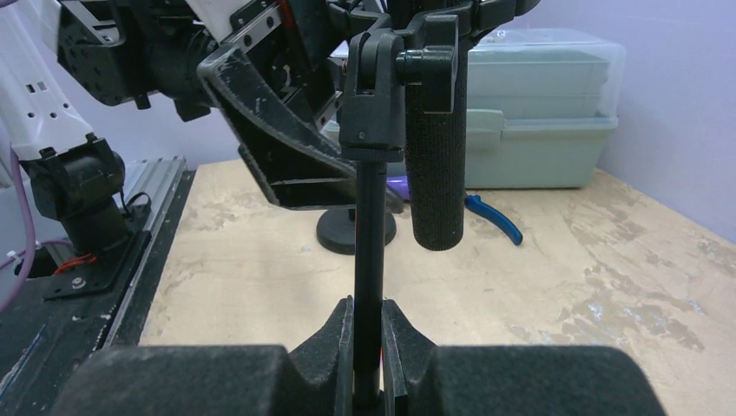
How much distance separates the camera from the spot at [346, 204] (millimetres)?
about 229 millimetres
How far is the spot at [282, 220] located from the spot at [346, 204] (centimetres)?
about 35.0 centimetres
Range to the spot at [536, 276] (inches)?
about 17.1 inches
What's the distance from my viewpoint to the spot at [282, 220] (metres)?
about 0.558 metres
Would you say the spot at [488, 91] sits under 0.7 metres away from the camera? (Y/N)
Y
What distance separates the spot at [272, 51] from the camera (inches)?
about 8.2 inches
